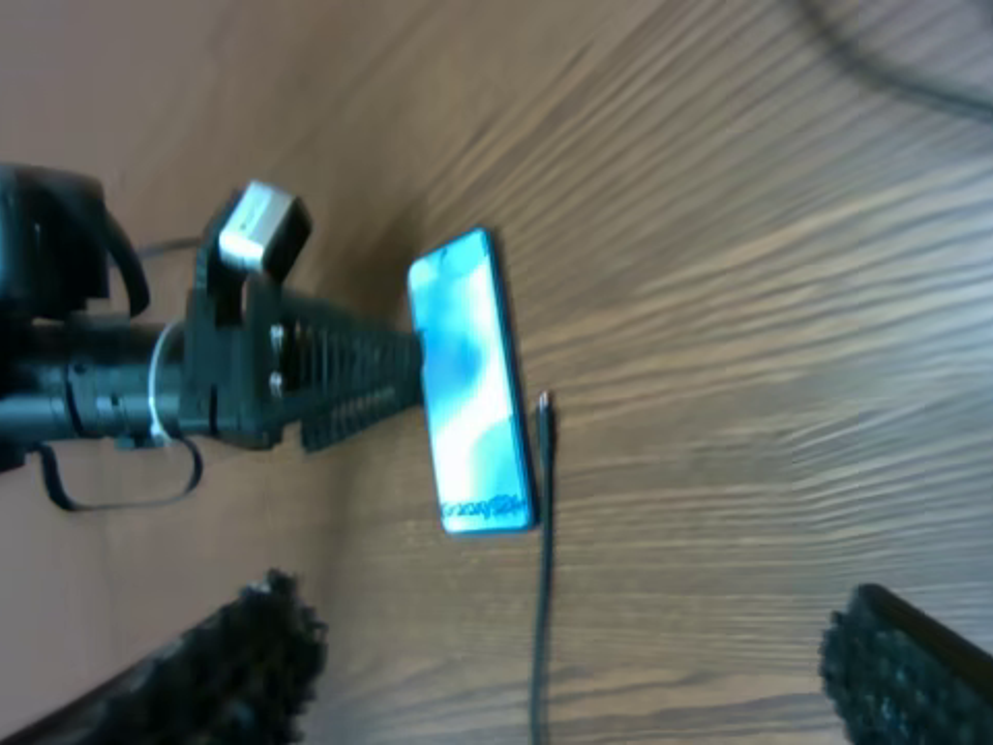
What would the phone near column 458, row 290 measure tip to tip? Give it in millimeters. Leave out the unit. 157
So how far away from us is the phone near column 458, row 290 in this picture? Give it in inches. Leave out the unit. 14
